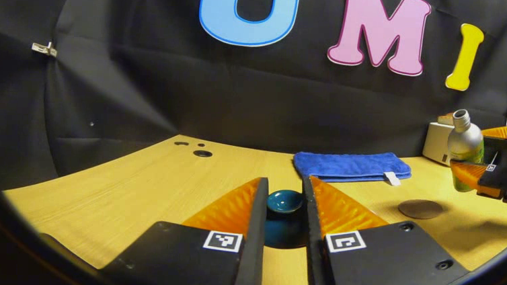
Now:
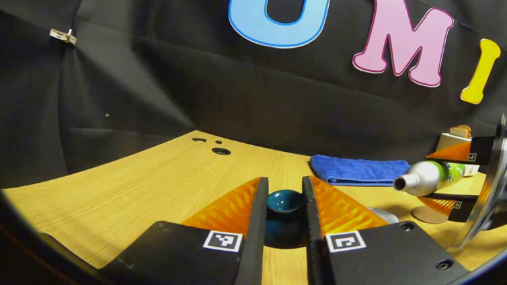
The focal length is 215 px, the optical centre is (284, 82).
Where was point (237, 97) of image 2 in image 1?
[215, 99]
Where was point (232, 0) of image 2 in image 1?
[202, 2]
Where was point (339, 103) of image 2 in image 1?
[318, 98]
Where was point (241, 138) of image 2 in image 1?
[223, 140]
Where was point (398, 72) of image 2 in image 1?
[376, 62]
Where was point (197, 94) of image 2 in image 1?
[176, 98]
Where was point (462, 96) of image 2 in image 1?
[447, 83]
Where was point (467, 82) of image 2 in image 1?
[451, 69]
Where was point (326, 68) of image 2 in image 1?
[301, 63]
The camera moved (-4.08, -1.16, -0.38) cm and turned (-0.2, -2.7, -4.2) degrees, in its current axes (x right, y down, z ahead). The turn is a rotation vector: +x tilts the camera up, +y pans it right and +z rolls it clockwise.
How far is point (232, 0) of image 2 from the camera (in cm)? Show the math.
Same point in image 1: (202, 2)
Lens distortion: too large to triangulate
Depth by eye ≈ 56.7 cm
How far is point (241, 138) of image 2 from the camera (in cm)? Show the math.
Same point in image 1: (223, 140)
Lens distortion: too large to triangulate
Depth by eye ≈ 65.3 cm
